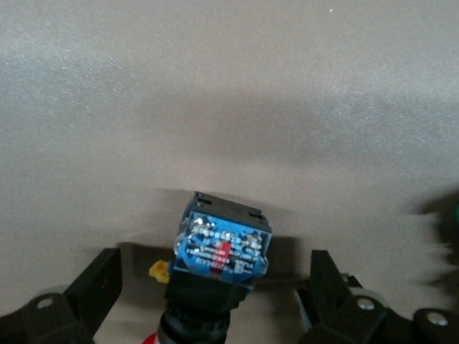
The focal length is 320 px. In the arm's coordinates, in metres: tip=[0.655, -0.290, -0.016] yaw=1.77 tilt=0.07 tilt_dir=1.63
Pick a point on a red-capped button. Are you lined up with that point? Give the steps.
Red-capped button: at (218, 251)
Going straight down, the gripper lands at: (216, 269)
Offset right in the picture ≈ 0.001 m
Offset up in the picture ≈ 0.026 m
Picture right, in the arm's axes = (cos(yaw), sin(yaw)) = (cos(1.77), sin(1.77)) = (-0.198, 0.980)
Picture up, in the arm's axes = (-sin(yaw), cos(yaw)) = (-0.980, -0.198)
Move = offset right × picture right + offset up × picture up = 0.001 × (-0.198, 0.980) + 0.026 × (-0.980, -0.198) = (-0.026, -0.004) m
Target = tip + move = (0.655, -0.290) + (-0.026, -0.004) = (0.629, -0.294) m
Length of the move = √((-0.026)² + (-0.004)²) = 0.026 m
Lined up (within 0.02 m)? 0.026 ≥ 0.02, so no
